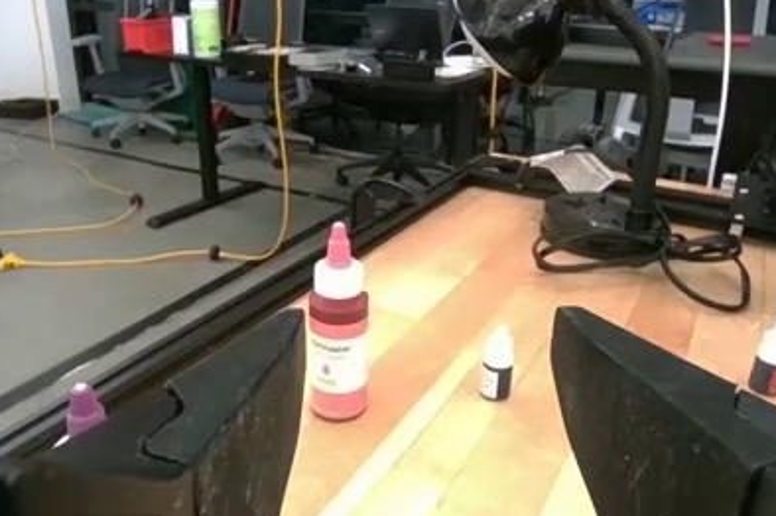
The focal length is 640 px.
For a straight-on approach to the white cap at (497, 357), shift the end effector 63 millimeters to the right and 156 millimeters down.
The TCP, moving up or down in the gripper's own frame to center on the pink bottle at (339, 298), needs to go 103 millimeters down.
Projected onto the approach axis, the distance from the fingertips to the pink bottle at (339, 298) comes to 223 millimeters.
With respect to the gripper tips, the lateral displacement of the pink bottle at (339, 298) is 32 millimeters to the left.
